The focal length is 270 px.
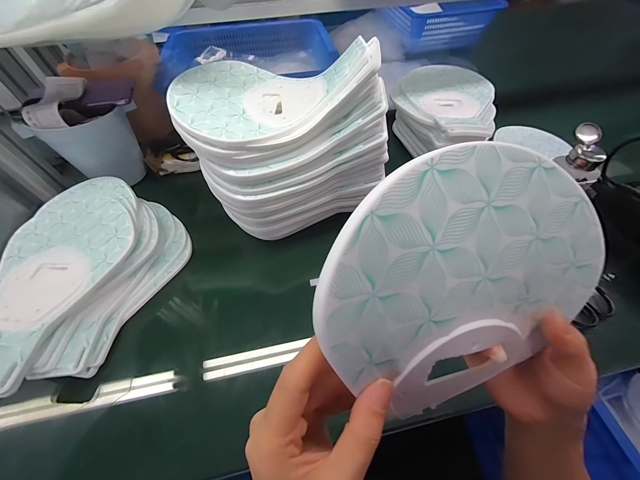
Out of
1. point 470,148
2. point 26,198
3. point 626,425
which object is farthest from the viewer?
point 626,425

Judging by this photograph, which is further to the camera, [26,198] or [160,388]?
[160,388]

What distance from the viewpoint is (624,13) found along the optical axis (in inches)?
36.96

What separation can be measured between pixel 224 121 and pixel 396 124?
0.424 m

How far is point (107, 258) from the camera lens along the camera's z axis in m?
0.366

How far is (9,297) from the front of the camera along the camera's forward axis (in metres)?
0.335

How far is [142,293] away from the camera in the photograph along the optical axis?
41.1 centimetres

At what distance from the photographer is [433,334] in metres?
0.140

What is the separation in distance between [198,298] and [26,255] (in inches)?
38.91

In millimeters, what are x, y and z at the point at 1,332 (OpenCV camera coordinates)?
(-365, 106, 309)

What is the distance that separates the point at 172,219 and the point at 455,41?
0.934m

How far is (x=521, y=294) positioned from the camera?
0.493ft

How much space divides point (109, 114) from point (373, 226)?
0.544 meters

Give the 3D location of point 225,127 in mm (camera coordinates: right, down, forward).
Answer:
(-108, -129, 310)

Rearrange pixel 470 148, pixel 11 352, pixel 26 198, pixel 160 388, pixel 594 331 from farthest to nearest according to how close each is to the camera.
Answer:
1. pixel 160 388
2. pixel 26 198
3. pixel 594 331
4. pixel 11 352
5. pixel 470 148

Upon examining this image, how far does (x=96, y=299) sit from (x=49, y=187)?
26.2 centimetres

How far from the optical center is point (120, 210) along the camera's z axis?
395 mm

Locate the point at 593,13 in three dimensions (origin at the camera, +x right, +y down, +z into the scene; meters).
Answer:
(1.032, -0.856, 1.018)

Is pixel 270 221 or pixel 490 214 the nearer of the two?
pixel 490 214

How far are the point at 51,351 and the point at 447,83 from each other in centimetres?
78.1

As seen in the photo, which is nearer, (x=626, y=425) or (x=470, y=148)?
(x=470, y=148)

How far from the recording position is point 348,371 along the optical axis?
13.0 centimetres

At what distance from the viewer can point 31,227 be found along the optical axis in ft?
1.289
